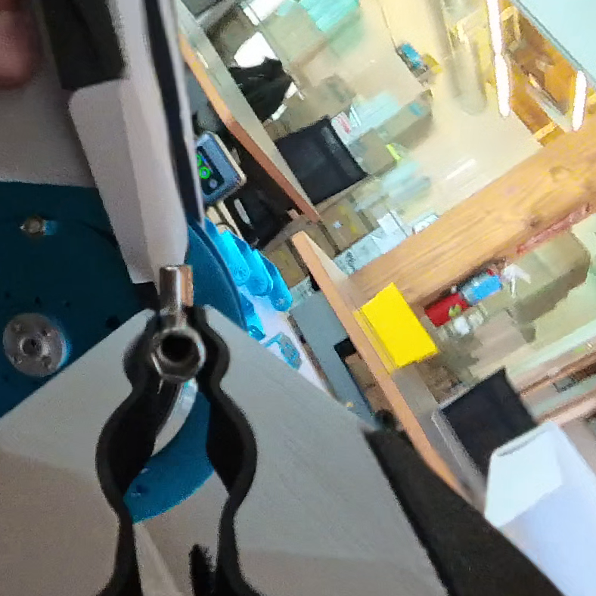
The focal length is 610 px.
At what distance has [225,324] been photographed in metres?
0.124

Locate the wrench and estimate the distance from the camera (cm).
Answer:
(172, 343), 12.4 cm

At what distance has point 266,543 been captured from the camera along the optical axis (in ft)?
0.241

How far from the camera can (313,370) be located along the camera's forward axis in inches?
29.53

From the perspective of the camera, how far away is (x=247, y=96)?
447.8 centimetres

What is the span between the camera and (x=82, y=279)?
0.172 metres
